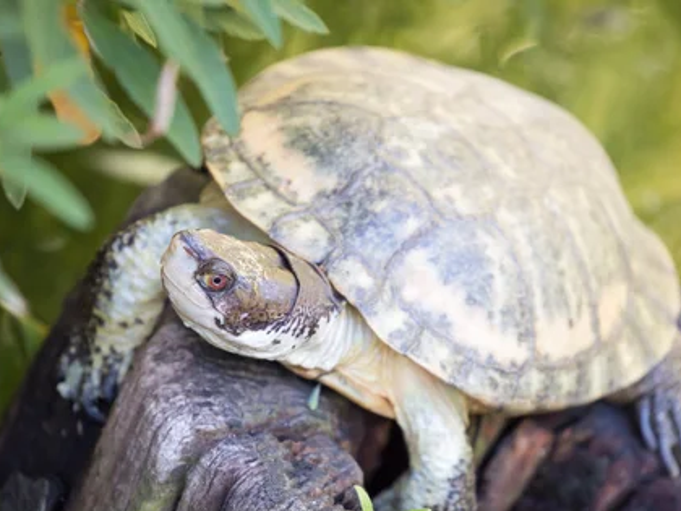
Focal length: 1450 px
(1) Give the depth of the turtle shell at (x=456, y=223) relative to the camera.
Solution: Its depth is about 0.526 metres.
